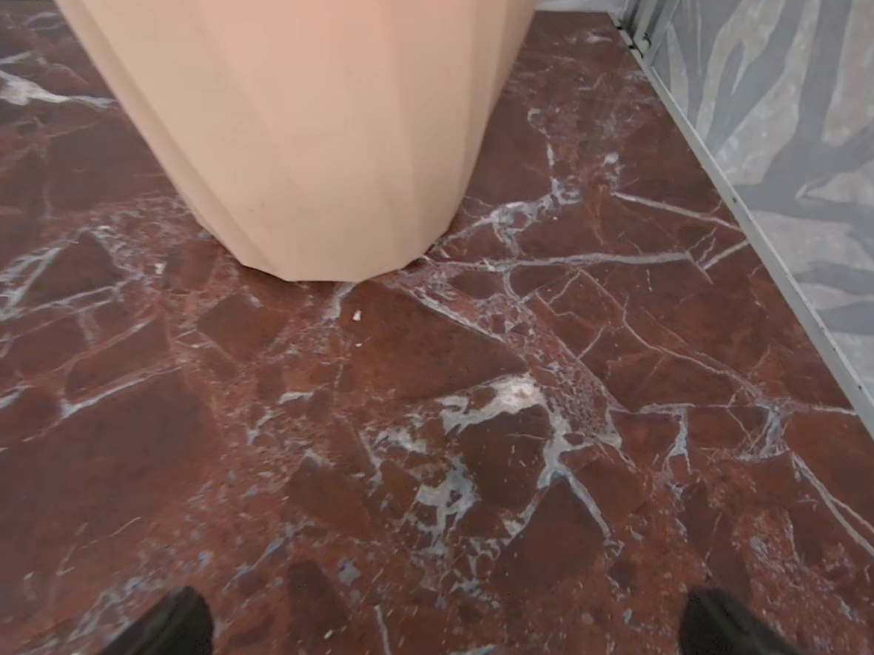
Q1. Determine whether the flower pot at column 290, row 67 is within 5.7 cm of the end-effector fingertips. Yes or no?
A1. No.

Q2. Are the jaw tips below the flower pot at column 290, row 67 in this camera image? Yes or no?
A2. Yes.

